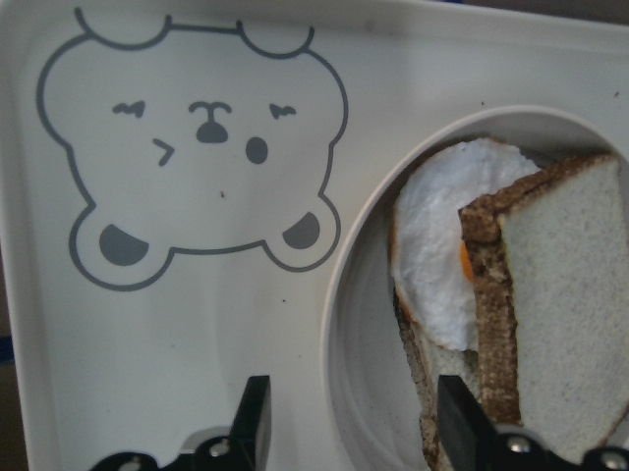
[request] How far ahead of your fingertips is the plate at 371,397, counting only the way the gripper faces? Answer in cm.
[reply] 5.3 cm
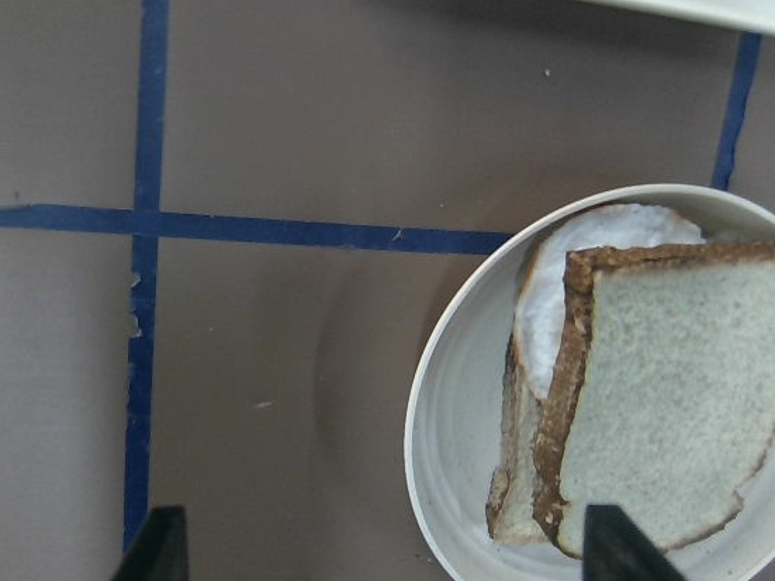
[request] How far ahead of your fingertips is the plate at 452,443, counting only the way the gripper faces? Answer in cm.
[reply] 11.9 cm
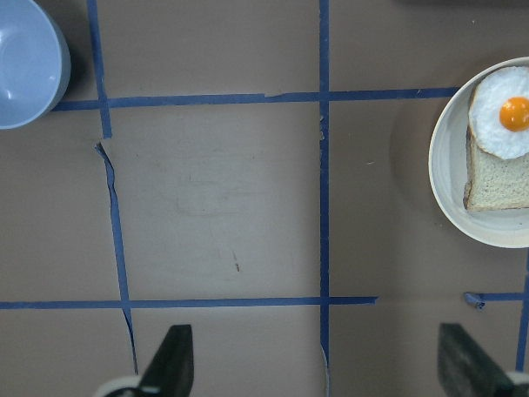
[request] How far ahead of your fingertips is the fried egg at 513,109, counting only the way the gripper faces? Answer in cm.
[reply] 25.7 cm
